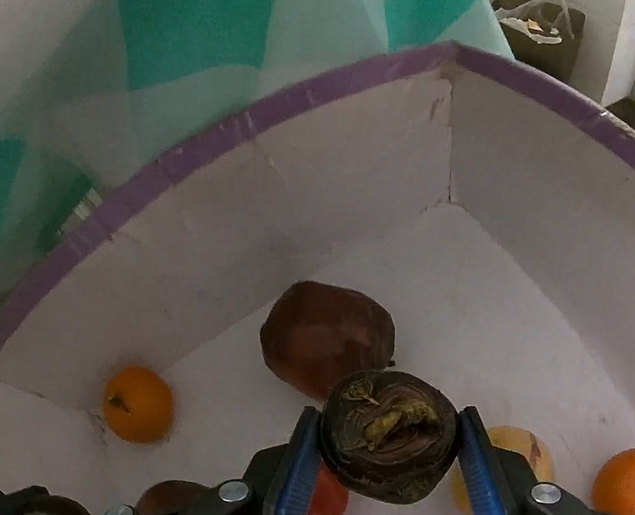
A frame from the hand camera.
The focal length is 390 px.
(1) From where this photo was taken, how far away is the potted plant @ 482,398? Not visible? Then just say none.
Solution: none
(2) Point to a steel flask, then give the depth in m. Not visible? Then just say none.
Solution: none
(3) Point to a dark fruit, then give the depth in m. Not visible? Then just say none.
Solution: 391,435, 0.095 m
(4) I want to know how far the point at 112,436 is from the camera.
Solution: Approx. 0.217 m.
(5) Can you tell how far the point at 406,514 is from the camera?
Solution: Approx. 0.152 m.
